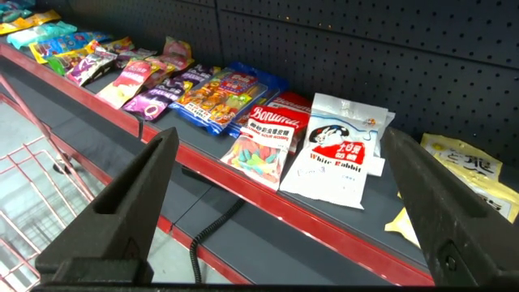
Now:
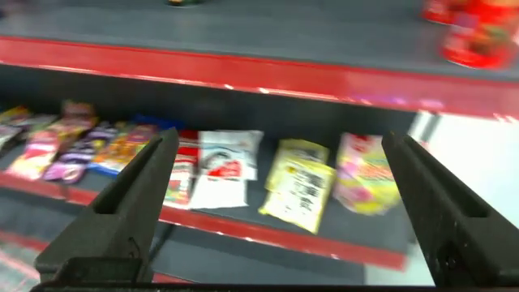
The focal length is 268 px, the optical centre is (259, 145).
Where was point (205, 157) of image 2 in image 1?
[316, 128]
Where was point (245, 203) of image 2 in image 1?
[359, 205]
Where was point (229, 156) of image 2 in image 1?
[349, 134]
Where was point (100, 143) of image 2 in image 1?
[190, 85]
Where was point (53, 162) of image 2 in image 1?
[138, 94]
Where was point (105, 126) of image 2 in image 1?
[199, 69]
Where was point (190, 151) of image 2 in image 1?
[296, 115]
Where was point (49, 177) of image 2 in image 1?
[130, 108]
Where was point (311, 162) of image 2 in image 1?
[478, 175]
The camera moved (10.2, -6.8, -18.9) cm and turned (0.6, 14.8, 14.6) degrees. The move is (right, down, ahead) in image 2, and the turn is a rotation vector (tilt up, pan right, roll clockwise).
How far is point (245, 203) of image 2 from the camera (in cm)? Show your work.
In image 1: (359, 205)
Lens distortion: small
Without the rotation = (359, 205) rotated by (-0.6, -14.8, -14.6) degrees = (298, 187)
Parallax in x = 298 − 245 = 53 px
Pixels from centre = 298 − 259 = 39 px
Depth = (focal length × move right − pixels from centre × move ahead) / parallax = (268 × 10.2 − 39 × (-18.9)) / 53 = (2733.6 − (-737.1)) / 53 = 3470.7 / 53 = 65.5 cm
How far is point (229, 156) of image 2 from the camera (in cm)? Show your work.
In image 1: (349, 134)
Lens distortion: small
Without the rotation = (349, 134) rotated by (-0.6, -14.8, -14.6) degrees = (272, 125)
Parallax in x = 272 − 229 = 43 px
Pixels from centre = 272 − 259 = 13 px
Depth = (focal length × move right − pixels from centre × move ahead) / parallax = (268 × 10.2 − 13 × (-18.9)) / 43 = (2733.6 − (-245.7)) / 43 = 2979.3 / 43 = 69.3 cm
